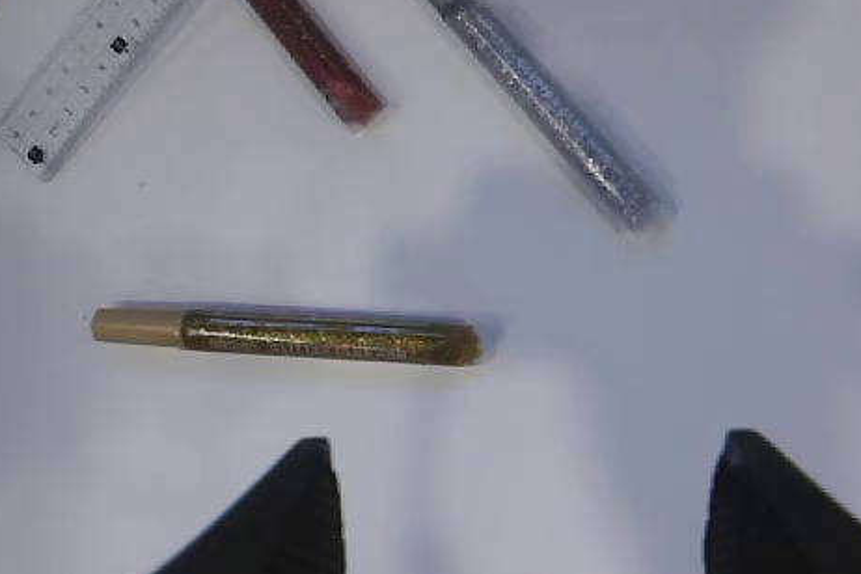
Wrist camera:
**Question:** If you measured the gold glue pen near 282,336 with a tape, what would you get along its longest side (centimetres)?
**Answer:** 13.3 cm

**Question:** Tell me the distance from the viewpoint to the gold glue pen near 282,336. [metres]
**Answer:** 0.298 m

